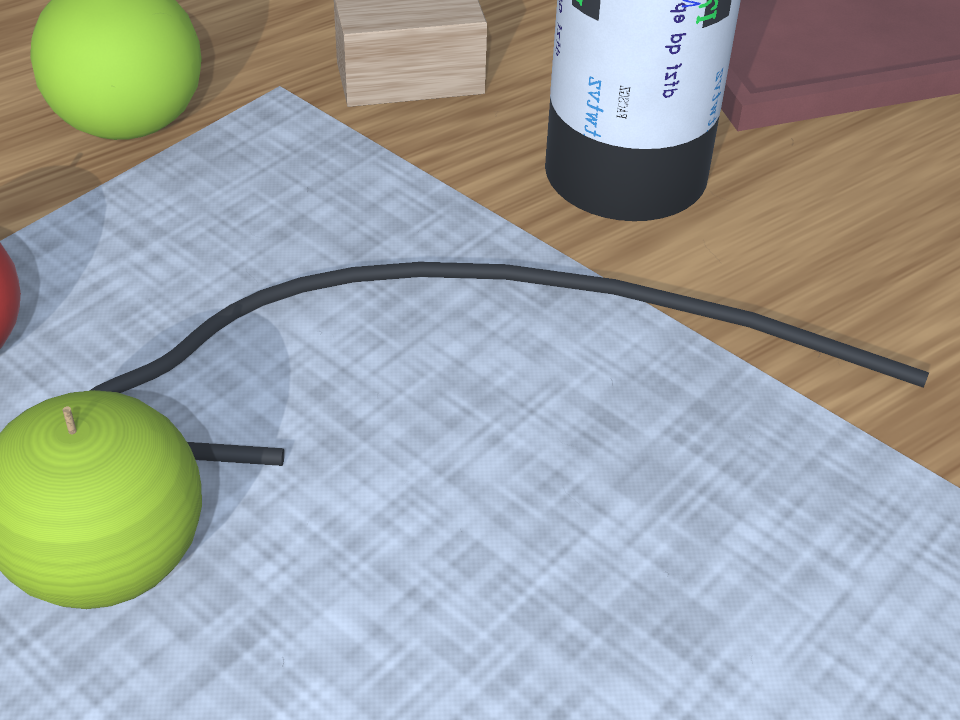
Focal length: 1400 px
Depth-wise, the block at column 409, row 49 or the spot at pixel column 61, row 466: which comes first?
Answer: spot at pixel column 61, row 466
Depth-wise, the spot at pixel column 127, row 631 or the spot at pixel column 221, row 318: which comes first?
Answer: spot at pixel column 127, row 631
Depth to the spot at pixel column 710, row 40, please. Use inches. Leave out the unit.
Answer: 22.4
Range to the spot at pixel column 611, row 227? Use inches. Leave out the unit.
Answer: 24.5
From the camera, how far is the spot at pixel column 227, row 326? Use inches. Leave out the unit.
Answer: 22.5
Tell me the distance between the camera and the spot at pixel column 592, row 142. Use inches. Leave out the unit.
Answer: 23.7
